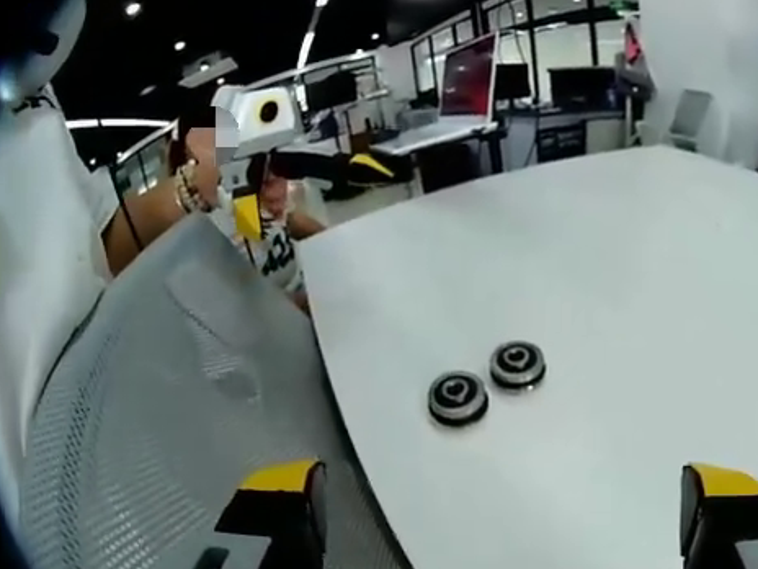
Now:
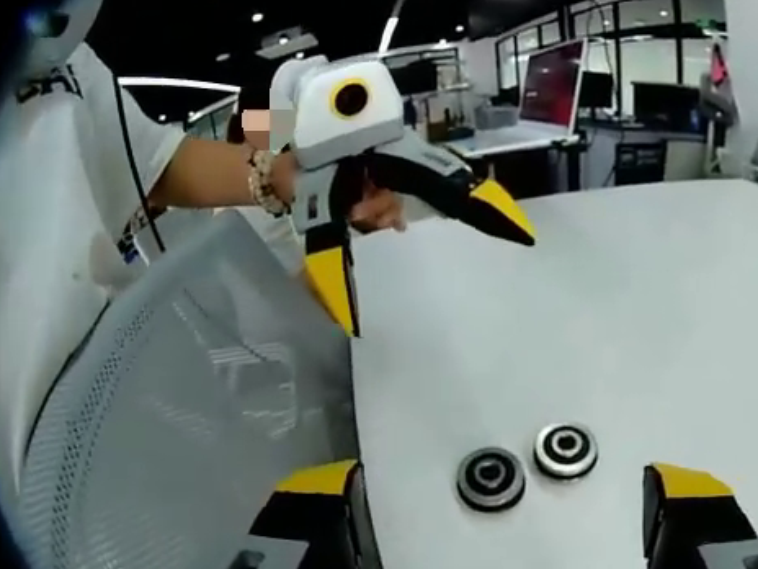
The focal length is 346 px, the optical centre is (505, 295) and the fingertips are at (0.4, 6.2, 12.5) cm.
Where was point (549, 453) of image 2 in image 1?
[503, 366]
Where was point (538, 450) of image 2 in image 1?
[493, 366]
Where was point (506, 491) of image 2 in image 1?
[471, 403]
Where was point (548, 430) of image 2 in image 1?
[499, 349]
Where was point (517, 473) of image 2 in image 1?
[478, 388]
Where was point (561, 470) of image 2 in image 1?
[515, 379]
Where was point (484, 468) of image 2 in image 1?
[450, 387]
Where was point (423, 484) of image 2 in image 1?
[398, 410]
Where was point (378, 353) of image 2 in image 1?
[339, 321]
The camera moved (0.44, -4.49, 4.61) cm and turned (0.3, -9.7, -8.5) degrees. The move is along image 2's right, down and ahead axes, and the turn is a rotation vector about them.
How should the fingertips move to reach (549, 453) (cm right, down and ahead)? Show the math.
Match in image 1: (503, 366)
Lens distortion: too large to triangulate
Estimated depth ~ 20.6 cm
Right of the camera ~ 2.8 cm
Down from the camera ~ 10.2 cm
From the fingertips = (right, down, depth) - fingertips = (2.8, 10.2, 20.6) - (0.4, 6.2, 12.5) = (2.4, 4.0, 8.1) cm
If I closed now, would that point be between the fingertips? no
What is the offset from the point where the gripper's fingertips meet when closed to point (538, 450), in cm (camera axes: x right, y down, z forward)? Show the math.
Match in image 1: (493, 366)
Lens distortion: too large to triangulate
Estimated depth ~ 20.9 cm
Right of the camera ~ 2.1 cm
Down from the camera ~ 10.1 cm
From the fingertips = (right, down, depth) - fingertips = (2.1, 10.1, 20.9) - (0.4, 6.2, 12.5) = (1.7, 3.9, 8.4) cm
If I closed now, would that point be between the fingertips? no
